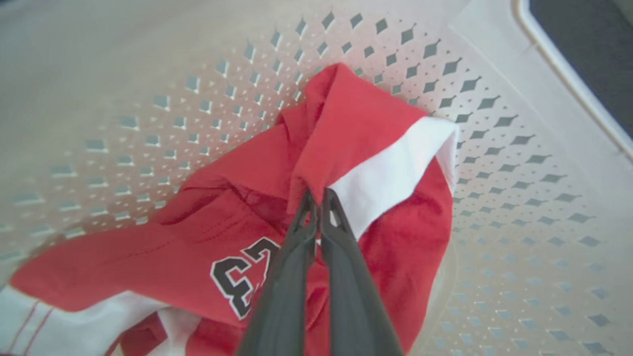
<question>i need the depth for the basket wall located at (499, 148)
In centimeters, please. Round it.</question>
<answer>It's roughly 13 centimeters from the lens.</answer>
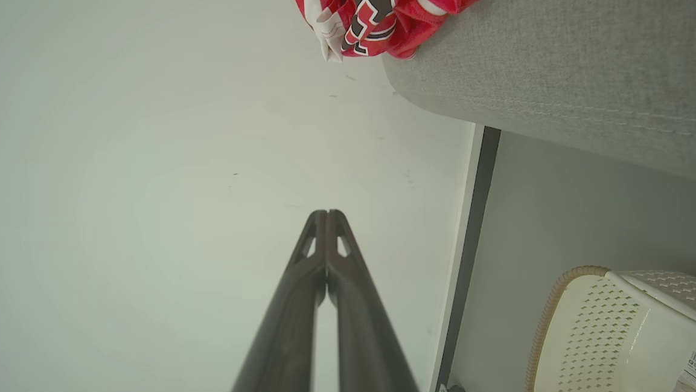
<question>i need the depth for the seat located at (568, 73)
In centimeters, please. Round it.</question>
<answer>It's roughly 15 centimeters from the lens.</answer>
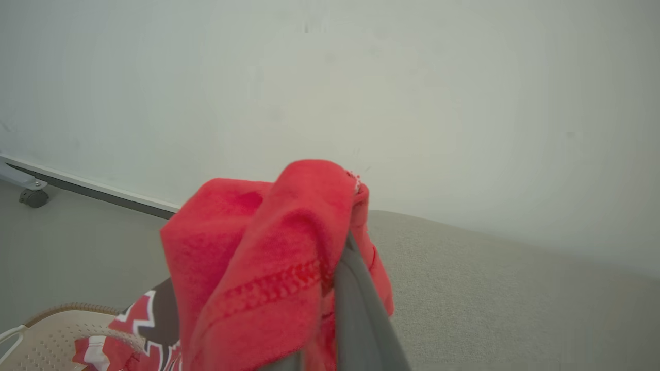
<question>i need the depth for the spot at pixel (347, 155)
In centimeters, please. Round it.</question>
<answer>It's roughly 56 centimeters from the lens.</answer>
